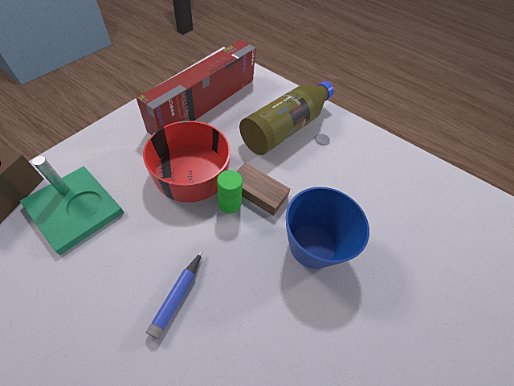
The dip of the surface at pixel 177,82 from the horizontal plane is 0 degrees.
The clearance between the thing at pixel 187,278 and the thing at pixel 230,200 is 2.4 inches.
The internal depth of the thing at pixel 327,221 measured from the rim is 2.4 inches.
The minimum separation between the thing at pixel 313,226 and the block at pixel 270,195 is 1.1 inches.
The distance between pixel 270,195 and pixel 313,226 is 2.7 inches.
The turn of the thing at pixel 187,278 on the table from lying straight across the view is 66 degrees.
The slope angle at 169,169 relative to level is 0 degrees.
